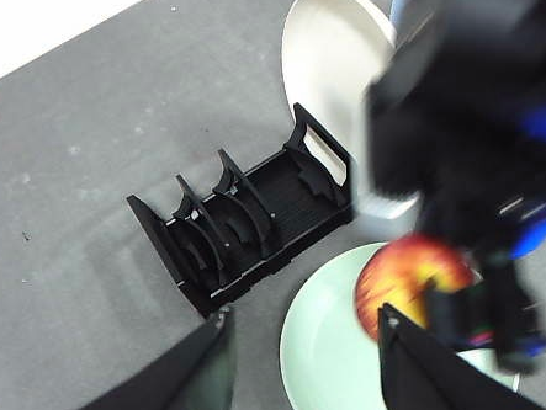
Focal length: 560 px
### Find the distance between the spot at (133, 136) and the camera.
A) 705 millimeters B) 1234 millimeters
A

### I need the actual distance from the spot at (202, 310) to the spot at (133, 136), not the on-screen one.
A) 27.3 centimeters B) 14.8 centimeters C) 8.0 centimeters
A

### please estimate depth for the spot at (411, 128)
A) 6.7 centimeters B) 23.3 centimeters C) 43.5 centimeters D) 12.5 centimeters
B

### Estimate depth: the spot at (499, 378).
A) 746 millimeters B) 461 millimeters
B

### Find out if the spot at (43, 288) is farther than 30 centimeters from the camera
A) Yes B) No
A

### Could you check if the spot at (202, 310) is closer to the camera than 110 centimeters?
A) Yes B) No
A

